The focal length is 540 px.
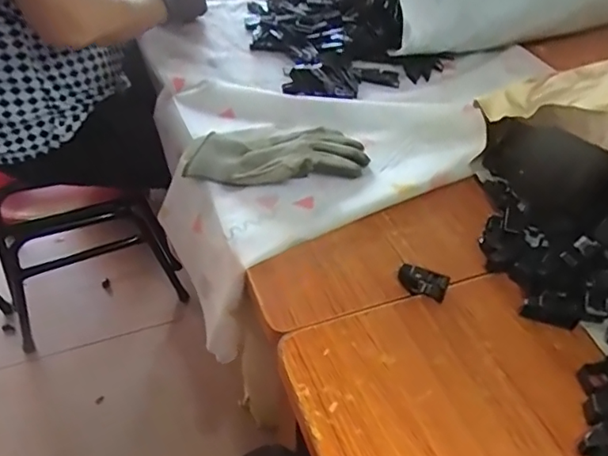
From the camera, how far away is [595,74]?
648 mm

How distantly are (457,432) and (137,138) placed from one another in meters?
0.730

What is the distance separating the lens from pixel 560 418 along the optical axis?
45.1cm

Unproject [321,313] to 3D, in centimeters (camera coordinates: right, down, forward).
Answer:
(1.7, 8.2, 51.8)

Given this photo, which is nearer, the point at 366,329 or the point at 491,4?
the point at 366,329

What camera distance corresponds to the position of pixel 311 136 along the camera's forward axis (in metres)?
0.684

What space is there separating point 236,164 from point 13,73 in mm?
450

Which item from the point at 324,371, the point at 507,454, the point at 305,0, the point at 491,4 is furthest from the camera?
the point at 305,0

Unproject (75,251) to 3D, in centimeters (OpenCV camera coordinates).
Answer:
(-45.0, 4.6, 107.1)

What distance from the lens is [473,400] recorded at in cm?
45.6

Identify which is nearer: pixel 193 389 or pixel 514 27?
pixel 514 27

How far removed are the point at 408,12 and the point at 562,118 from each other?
35.2cm

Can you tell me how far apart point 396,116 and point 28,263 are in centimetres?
74.8

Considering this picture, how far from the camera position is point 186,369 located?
113.5cm

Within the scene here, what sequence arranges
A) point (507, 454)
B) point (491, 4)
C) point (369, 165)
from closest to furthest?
point (507, 454) < point (369, 165) < point (491, 4)

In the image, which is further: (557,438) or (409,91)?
(409,91)

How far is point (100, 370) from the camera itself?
1189mm

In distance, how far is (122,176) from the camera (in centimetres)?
97.3

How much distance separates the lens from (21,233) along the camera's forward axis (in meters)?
0.992

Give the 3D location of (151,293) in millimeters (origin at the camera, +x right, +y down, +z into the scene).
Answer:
(-353, 151, 1258)

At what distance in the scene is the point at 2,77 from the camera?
2.755ft

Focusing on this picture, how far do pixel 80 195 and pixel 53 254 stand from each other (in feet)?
0.529

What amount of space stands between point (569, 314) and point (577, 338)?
22mm
